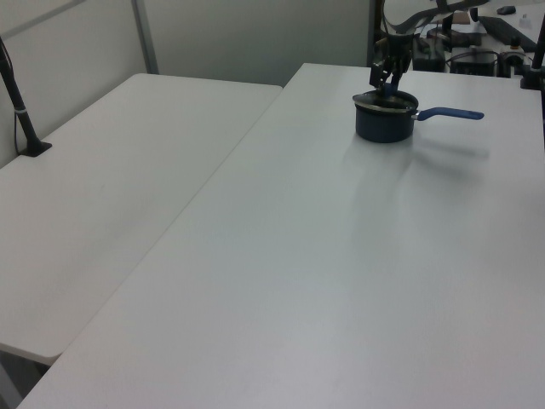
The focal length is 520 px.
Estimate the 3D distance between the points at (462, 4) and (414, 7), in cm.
10.6
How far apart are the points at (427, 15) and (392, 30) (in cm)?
19.3
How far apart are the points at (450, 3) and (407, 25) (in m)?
0.112
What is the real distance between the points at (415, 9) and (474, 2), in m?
0.127
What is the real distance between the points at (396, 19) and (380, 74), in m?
0.215
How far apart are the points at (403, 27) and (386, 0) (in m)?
0.069
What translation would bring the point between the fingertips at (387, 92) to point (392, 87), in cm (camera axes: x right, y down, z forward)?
1.9, -1.7, 1.4
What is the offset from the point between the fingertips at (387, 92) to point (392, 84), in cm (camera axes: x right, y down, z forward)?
1.7, -2.4, 1.2
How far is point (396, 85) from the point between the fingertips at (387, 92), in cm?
3.2
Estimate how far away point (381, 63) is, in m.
1.315
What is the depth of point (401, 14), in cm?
110.2
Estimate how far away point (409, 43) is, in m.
1.293
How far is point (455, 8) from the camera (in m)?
1.018
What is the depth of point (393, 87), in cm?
142.2
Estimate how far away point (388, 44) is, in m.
1.289
